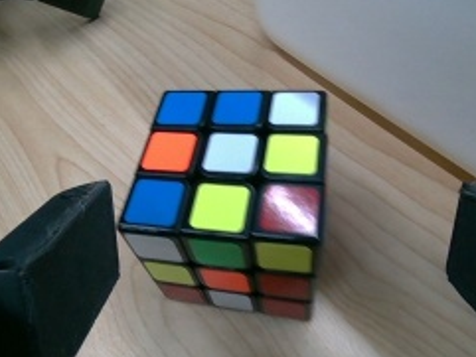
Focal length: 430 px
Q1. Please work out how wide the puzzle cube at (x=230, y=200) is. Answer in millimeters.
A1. Something like 54 millimeters.

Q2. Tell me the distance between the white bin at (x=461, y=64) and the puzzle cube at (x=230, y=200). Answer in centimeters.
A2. approx 8.6 centimeters

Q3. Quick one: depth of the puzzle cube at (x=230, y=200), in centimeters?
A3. Around 11.9 centimeters.

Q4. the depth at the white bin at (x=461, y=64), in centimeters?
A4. Looks like 13.6 centimeters.

